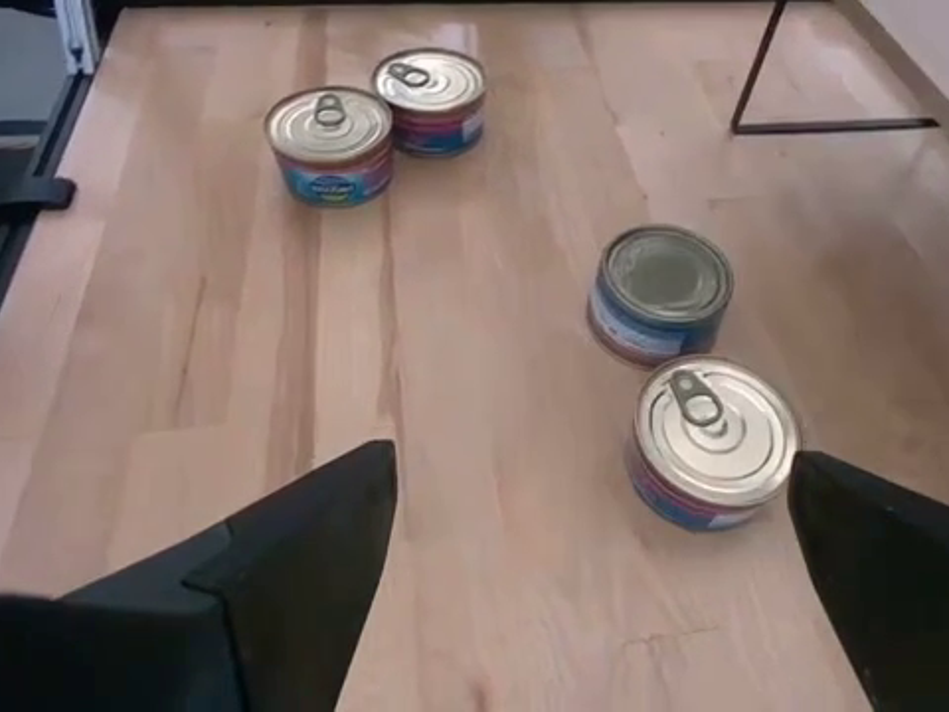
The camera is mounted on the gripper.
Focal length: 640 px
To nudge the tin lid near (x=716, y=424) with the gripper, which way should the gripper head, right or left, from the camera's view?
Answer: Right.
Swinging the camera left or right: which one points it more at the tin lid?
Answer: Right.
